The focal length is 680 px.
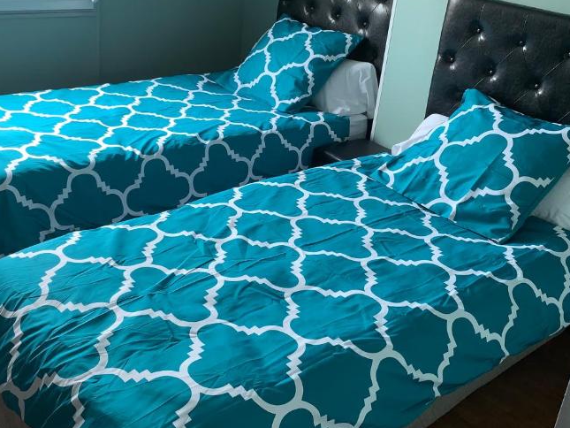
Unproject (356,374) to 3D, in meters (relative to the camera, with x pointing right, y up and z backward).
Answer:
(0.17, -0.38, -1.65)

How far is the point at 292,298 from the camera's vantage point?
186cm

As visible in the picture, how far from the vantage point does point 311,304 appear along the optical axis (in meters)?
1.84

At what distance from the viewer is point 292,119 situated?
3.06 metres

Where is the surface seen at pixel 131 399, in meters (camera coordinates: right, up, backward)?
(-0.33, -0.39, -1.47)

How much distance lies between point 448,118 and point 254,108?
3.09 ft

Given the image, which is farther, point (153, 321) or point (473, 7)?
point (473, 7)

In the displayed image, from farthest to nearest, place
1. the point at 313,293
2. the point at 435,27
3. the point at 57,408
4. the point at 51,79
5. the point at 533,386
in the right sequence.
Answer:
the point at 51,79, the point at 435,27, the point at 533,386, the point at 313,293, the point at 57,408

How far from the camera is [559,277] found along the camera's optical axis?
2.16 meters

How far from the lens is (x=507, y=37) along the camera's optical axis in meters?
2.58

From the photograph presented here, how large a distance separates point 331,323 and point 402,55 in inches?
65.5

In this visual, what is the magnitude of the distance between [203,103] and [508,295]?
174cm

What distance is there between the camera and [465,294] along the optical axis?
195 cm

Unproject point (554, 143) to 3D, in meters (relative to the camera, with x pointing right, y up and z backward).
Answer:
(0.92, 0.24, -2.32)

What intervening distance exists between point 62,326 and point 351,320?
721mm

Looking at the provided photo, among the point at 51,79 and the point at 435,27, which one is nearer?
the point at 435,27

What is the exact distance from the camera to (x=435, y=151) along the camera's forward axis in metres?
2.55

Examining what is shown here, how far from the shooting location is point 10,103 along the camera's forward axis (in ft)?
9.81

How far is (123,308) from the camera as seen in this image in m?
1.74

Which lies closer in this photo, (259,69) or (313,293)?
(313,293)

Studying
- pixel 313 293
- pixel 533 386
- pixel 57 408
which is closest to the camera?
pixel 57 408

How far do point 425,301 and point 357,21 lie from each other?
5.96ft

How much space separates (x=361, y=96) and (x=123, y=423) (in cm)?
219
